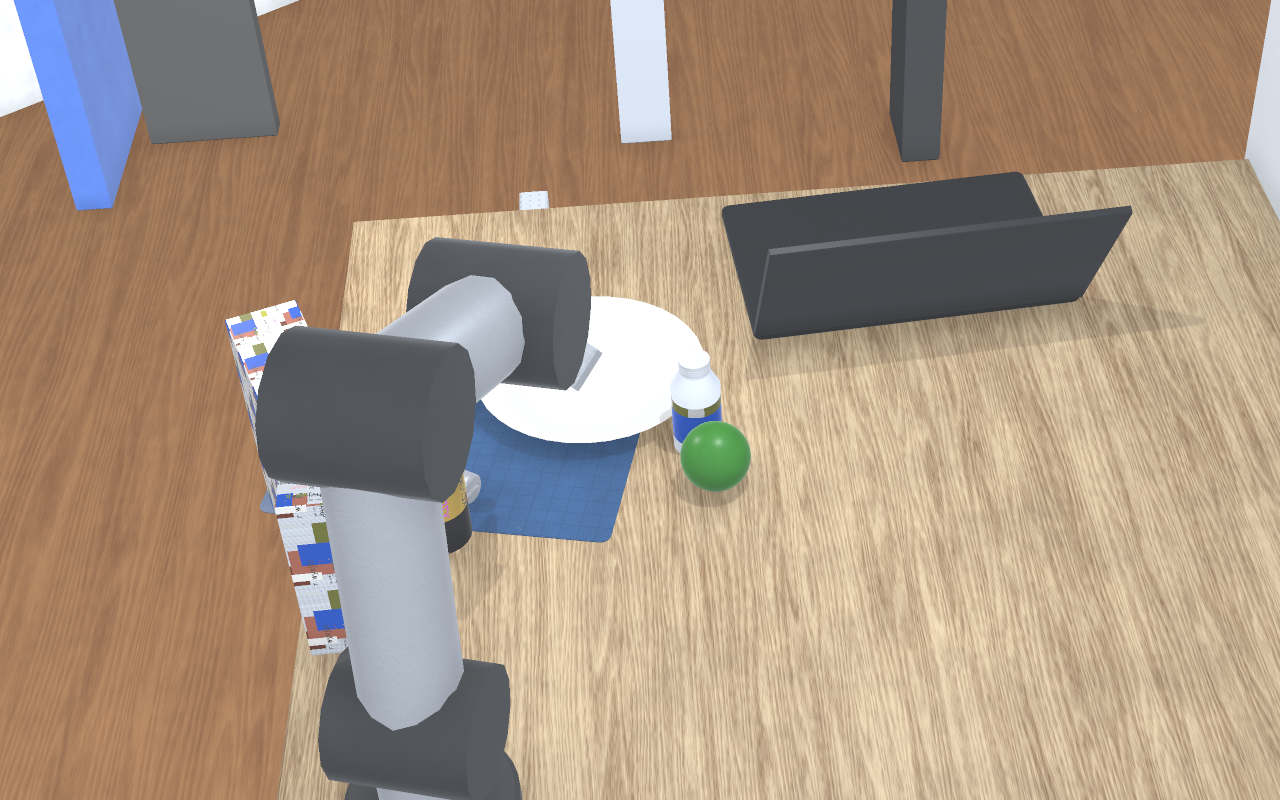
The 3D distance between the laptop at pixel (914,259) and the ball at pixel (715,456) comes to 0.28 metres.
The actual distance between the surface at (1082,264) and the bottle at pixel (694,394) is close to 0.42 metres.
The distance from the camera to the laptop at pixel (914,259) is 1.85 metres.
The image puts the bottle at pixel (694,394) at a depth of 1.82 metres.
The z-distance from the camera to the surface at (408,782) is 1.44 metres.
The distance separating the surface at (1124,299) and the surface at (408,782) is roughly 0.97 metres.
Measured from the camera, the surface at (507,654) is 1.69 metres away.
